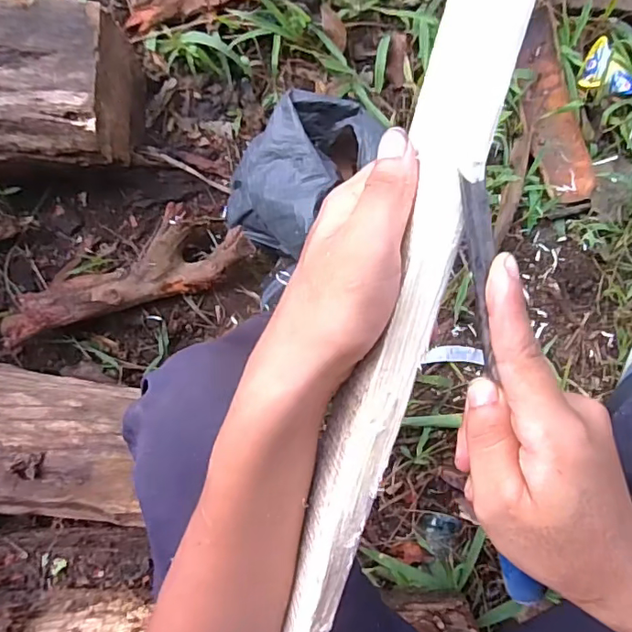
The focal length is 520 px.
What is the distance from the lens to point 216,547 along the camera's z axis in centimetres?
25.3

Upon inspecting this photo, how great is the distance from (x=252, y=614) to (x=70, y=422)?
0.47 meters

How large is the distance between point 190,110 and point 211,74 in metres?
0.07

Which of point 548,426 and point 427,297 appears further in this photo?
point 427,297

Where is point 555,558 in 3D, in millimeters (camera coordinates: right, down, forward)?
(102, 103, 200)

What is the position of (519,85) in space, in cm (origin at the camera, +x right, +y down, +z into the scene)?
(32.1, -35.3, 83.2)

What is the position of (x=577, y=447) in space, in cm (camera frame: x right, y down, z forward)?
(10.5, 5.3, 19.3)

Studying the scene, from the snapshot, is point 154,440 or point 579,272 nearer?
point 154,440

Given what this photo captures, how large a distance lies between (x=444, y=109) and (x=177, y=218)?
0.60 meters

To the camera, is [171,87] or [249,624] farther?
[171,87]

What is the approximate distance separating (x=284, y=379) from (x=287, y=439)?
0.104ft

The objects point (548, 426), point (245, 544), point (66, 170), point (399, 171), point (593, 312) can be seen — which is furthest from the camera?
point (66, 170)

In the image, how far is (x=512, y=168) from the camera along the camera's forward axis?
0.80 m

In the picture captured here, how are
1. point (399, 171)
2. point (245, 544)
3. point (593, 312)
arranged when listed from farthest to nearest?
point (593, 312)
point (245, 544)
point (399, 171)

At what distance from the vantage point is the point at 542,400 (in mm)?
198

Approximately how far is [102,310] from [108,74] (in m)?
0.32

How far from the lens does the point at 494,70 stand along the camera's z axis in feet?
0.69

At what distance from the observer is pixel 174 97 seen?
908 mm

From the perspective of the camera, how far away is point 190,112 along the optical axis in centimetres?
90.5

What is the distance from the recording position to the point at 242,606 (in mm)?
263

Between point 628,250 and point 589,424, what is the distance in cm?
68.1

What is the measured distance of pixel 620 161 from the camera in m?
0.81

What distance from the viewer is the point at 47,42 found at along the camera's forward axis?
0.75 metres
